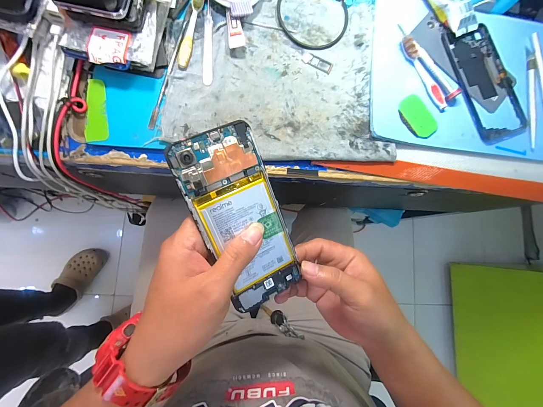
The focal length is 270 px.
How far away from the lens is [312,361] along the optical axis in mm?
372

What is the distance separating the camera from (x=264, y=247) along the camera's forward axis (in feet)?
0.780

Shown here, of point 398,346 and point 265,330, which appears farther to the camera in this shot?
point 265,330

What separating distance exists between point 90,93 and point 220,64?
154mm

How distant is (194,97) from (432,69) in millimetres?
309

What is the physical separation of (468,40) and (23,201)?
137.7 cm

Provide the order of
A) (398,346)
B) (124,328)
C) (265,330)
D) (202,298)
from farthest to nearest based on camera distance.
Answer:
(265,330) > (398,346) > (124,328) > (202,298)

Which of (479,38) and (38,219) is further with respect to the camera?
(38,219)

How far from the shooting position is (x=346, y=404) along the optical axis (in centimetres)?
31.7

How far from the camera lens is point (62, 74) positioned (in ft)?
1.015

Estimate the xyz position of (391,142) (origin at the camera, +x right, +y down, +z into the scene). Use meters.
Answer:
(0.152, -0.077, 0.341)

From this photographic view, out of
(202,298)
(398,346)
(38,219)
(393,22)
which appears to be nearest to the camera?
(202,298)

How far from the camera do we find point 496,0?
37.1 centimetres

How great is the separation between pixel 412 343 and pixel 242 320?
1.074ft

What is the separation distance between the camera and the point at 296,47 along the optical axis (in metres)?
0.349

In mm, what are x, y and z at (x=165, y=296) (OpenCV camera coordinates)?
(-77, 67, 194)

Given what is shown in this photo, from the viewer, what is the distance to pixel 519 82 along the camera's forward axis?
37.9cm

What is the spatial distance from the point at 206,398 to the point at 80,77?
1.288ft

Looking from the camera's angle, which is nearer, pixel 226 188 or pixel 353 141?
pixel 226 188

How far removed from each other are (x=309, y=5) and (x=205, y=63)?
16.1 centimetres

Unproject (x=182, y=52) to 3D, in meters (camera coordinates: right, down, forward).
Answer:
(-0.107, -0.181, 0.322)

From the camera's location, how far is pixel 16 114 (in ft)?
0.977

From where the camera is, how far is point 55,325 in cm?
59.7
